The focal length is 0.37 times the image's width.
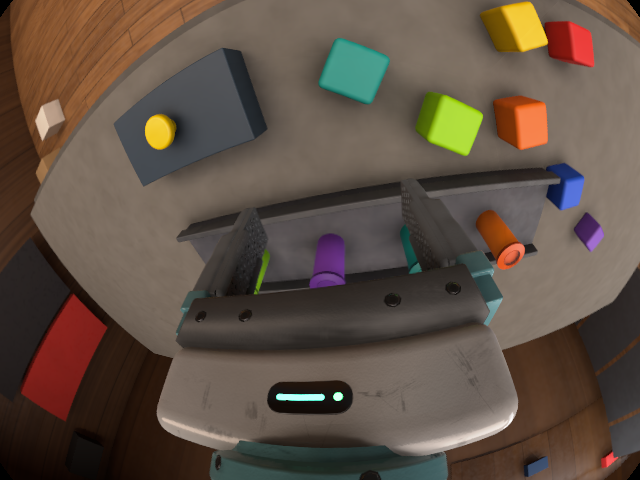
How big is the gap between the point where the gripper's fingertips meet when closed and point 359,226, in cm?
17.1

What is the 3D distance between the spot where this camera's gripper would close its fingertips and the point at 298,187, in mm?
175

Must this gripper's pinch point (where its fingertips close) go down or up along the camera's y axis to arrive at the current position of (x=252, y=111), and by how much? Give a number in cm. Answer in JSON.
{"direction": "up", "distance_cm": 12.2}

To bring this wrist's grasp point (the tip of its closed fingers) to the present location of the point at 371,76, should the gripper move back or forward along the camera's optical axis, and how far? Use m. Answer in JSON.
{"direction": "forward", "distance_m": 0.021}

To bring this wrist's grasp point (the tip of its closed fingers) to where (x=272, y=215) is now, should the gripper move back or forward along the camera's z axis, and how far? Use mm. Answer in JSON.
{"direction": "forward", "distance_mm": 144}

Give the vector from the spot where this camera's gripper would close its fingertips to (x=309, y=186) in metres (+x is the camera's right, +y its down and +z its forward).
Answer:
(-0.021, -0.053, 0.161)

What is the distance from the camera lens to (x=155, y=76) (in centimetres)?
21.2

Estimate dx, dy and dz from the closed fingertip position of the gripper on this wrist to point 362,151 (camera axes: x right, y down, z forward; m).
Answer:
(0.047, -0.091, 0.123)

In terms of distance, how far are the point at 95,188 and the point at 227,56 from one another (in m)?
0.433

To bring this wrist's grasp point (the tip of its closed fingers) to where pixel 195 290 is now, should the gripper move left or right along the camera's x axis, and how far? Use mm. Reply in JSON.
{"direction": "left", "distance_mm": 63}

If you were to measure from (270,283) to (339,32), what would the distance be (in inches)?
15.31

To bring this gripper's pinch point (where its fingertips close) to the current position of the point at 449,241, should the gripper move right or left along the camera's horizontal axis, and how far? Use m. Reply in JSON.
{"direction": "right", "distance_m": 0.045}

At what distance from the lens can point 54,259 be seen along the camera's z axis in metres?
1.304

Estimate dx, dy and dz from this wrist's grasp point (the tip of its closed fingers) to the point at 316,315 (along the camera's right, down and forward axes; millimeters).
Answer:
(-7, 40, -91)

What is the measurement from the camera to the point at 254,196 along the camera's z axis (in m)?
0.330

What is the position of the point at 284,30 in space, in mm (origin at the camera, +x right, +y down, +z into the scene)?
(-39, -233, 186)

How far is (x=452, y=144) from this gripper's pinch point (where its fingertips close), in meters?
0.162

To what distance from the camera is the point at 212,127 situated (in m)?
0.219

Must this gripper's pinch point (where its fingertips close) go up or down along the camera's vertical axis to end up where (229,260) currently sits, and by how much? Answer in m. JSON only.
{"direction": "down", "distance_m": 0.029}

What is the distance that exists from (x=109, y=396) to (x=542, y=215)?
144.35 inches
